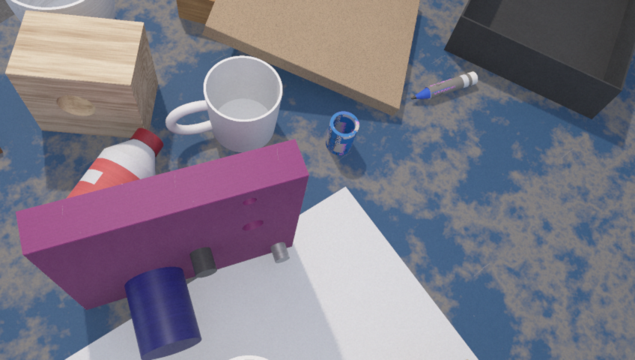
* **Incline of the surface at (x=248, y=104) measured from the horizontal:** 0°
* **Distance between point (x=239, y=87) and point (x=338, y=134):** 12cm
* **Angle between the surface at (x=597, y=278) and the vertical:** 90°
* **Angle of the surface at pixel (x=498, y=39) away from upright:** 0°
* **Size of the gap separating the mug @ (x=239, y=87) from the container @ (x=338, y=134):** 5cm
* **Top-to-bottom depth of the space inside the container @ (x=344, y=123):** 4cm
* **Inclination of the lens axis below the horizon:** 64°
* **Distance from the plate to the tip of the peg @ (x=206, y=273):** 2cm
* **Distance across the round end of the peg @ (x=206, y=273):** 2cm
